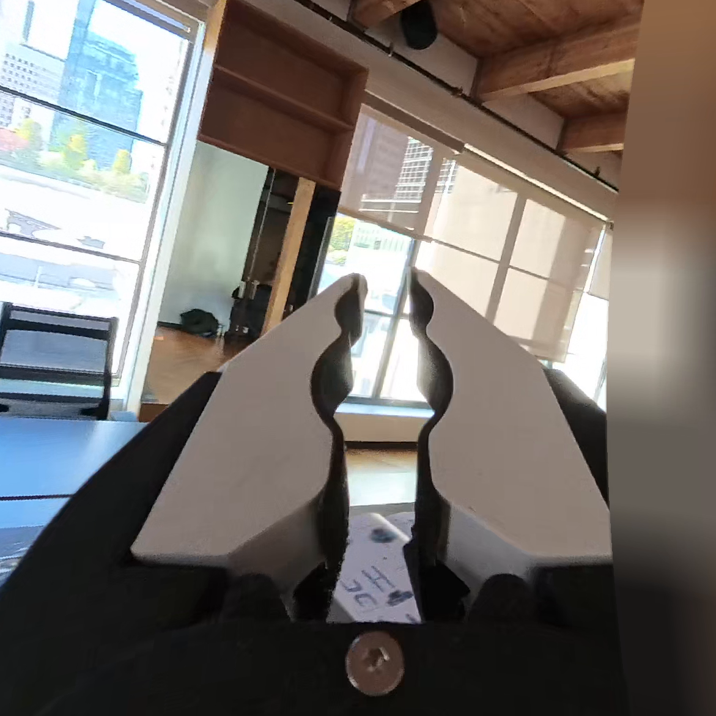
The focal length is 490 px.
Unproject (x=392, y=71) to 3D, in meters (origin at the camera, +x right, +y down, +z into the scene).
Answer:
(0.258, -2.152, 3.504)

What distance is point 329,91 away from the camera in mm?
3302

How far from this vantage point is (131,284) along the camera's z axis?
11.193ft

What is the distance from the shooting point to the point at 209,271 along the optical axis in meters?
3.03

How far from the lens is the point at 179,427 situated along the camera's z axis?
3.42 inches

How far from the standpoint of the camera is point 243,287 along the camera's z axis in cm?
311.5

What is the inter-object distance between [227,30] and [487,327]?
3.51 m

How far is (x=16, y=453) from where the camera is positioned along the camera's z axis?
163.7 centimetres

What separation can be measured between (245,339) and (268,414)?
126.43 inches

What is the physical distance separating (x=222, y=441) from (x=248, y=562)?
0.02 metres

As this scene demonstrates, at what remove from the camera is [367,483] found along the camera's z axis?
3.67 metres

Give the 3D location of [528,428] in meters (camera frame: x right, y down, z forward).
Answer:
(0.029, 0.011, 0.082)

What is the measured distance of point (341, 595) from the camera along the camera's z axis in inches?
25.94

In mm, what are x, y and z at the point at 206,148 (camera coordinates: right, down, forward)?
(-877, -1234, 2842)

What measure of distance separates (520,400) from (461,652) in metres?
0.04

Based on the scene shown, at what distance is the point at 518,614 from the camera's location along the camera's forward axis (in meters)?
0.06
